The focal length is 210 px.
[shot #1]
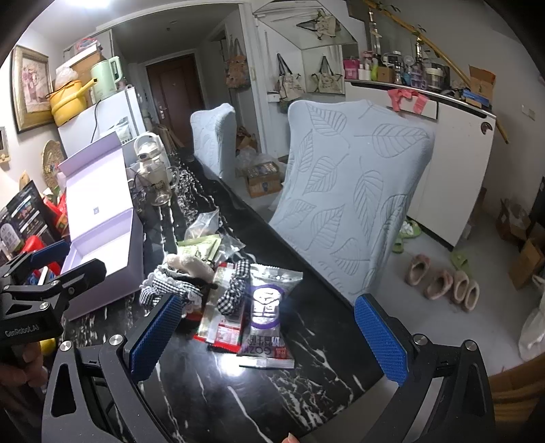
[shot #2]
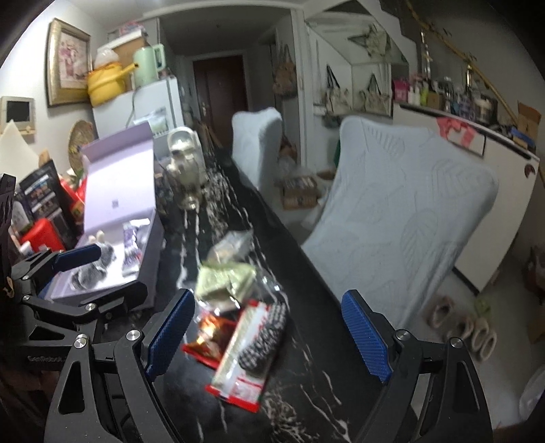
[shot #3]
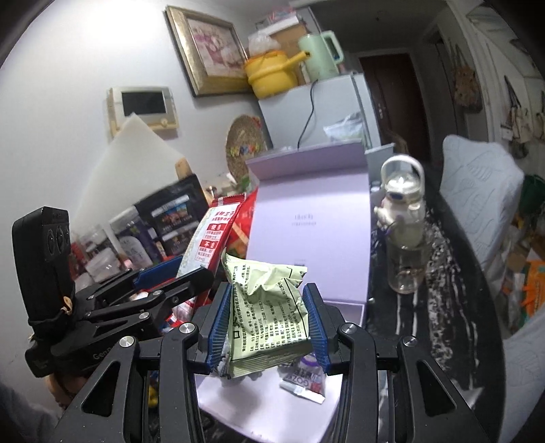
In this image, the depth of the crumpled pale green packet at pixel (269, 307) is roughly 10.8 centimetres.
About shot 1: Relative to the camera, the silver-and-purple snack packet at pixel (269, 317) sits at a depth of 21.7 centimetres.
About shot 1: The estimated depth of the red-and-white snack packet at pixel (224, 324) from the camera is 24.6 centimetres.
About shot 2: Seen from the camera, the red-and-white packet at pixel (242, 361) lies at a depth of 18.3 centimetres.
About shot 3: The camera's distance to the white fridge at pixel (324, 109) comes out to 77.9 centimetres.
